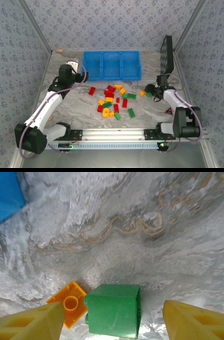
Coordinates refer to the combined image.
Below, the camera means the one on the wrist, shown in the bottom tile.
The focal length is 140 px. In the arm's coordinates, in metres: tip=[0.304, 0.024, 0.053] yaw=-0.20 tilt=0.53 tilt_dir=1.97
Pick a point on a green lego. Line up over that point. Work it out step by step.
Green lego: pixel (112, 313)
Where the gripper would land: (116, 304)
Gap right in the image ≈ -0.004 m
Gap up in the image ≈ -0.008 m
Image right, in the arm's axes = (cos(yaw), sin(yaw)) = (cos(-0.20), sin(-0.20)) = (0.980, -0.199)
Image up, in the arm's axes = (-sin(yaw), cos(yaw)) = (0.199, 0.980)
Move = gap right * image right + gap up * image up = -0.004 * (0.980, -0.199) + (-0.008) * (0.199, 0.980) = (-0.006, -0.007) m
Goal = tip + move = (0.304, 0.024) + (-0.006, -0.007) = (0.298, 0.017) m
Distance to move = sqrt((-0.006)^2 + (-0.007)^2) = 0.009 m
Lined up before the move (within 0.02 m)? 0.009 < 0.02, so yes
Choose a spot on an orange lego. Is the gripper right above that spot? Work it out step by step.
Orange lego: pixel (70, 306)
Where the gripper would land: (116, 304)
Gap right in the image ≈ -0.052 m
Gap up in the image ≈ -0.012 m
Image right, in the arm's axes = (cos(yaw), sin(yaw)) = (cos(-0.20), sin(-0.20)) = (0.980, -0.199)
Image up, in the arm's axes = (-sin(yaw), cos(yaw)) = (0.199, 0.980)
Move = gap right * image right + gap up * image up = -0.052 * (0.980, -0.199) + (-0.012) * (0.199, 0.980) = (-0.053, -0.001) m
Goal = tip + move = (0.304, 0.024) + (-0.053, -0.001) = (0.251, 0.023) m
Distance to move = sqrt((-0.053)^2 + (-0.001)^2) = 0.053 m
Lined up (within 0.02 m)? 0.053 >= 0.02, so no
